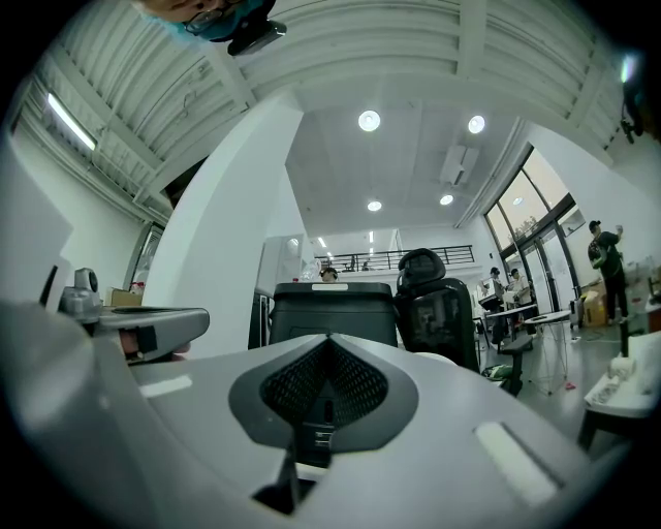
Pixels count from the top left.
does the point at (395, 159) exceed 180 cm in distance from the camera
yep
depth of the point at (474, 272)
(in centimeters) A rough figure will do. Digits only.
455
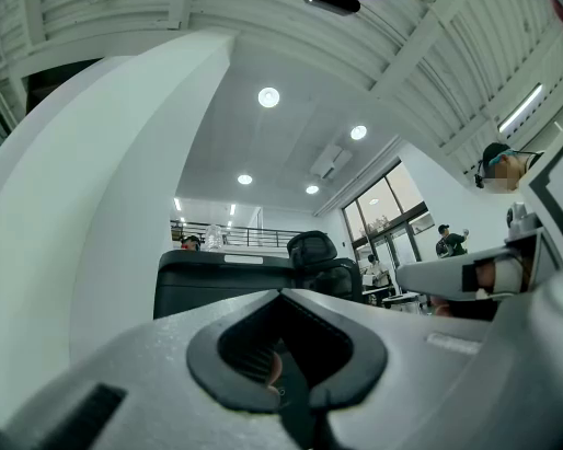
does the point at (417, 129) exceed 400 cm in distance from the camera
nope
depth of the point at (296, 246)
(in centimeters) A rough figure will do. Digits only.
86
